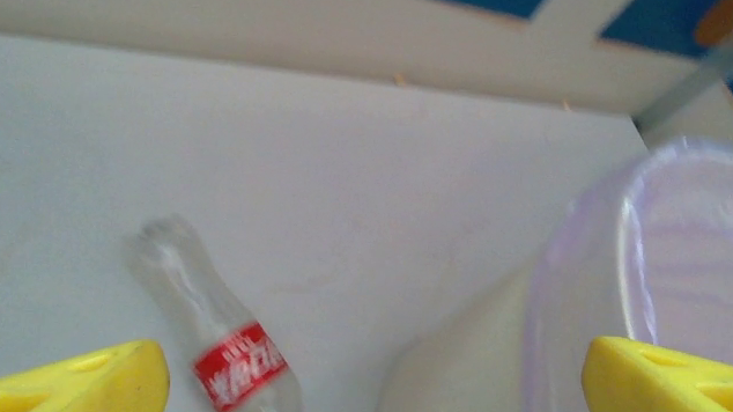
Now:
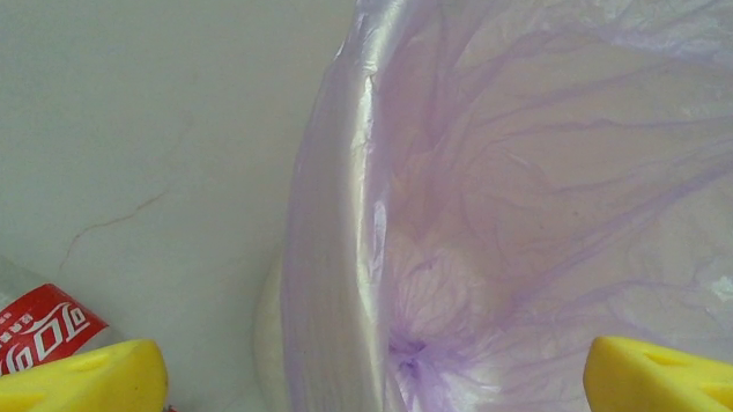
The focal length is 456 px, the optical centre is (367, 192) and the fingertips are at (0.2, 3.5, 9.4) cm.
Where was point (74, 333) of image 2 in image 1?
[275, 366]
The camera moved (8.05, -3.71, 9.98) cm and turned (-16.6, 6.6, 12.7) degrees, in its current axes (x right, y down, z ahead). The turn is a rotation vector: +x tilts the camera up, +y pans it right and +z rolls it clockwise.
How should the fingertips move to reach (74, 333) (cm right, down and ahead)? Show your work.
In image 1: (275, 366)
Lens distortion: small
Corrected for the turn = (275, 366) rotated by (16.6, -6.6, -12.7) degrees = (252, 250)
Shift in x = 252 − 74 = 178 px
Pixels from centre = 252 − 367 = -115 px
Depth = (focal length × move right − pixels from centre × move ahead) / shift = (456 × 8.05 − (-115) × 9.98) / 178 = (3670.8 − (-1147.7)) / 178 = 4818.5 / 178 = 27.1 cm
Right of the camera ≈ -17.6 cm
Down from the camera ≈ 8.5 cm
From the fingertips = (right, down, depth) − fingertips = (-17.6, 8.5, 27.1) − (0.2, 3.5, 9.4) = (-17.8, 5.0, 17.7) cm
Between the fingers? no
